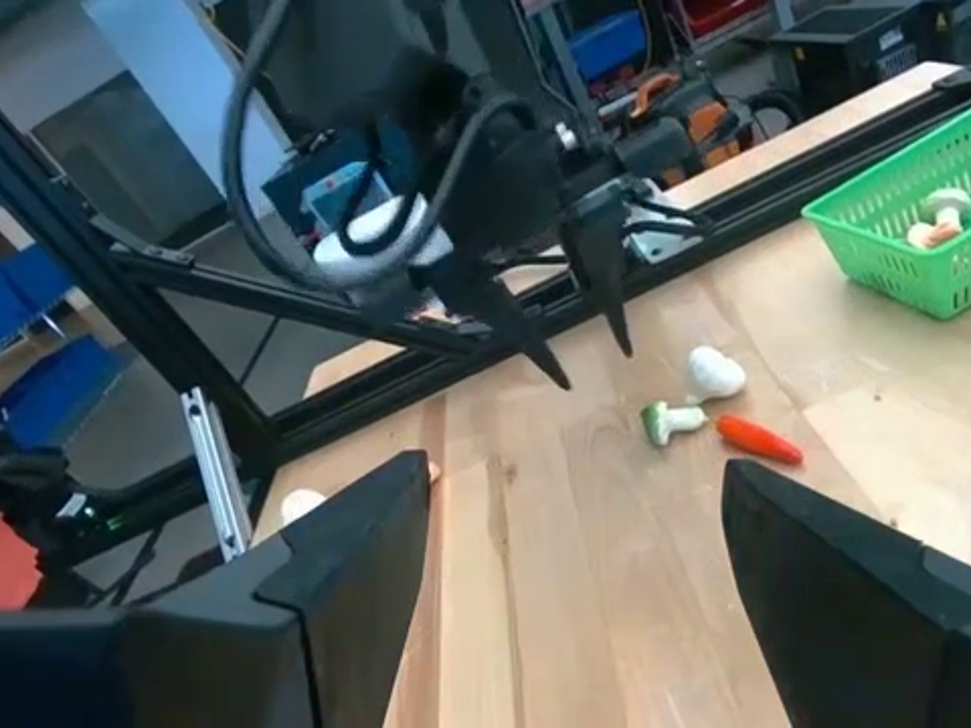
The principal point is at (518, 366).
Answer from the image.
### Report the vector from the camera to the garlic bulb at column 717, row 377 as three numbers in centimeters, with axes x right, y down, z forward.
12.1, 0.6, 40.0

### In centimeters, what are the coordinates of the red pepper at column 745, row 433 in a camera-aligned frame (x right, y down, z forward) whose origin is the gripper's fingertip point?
11.6, 1.9, 25.7

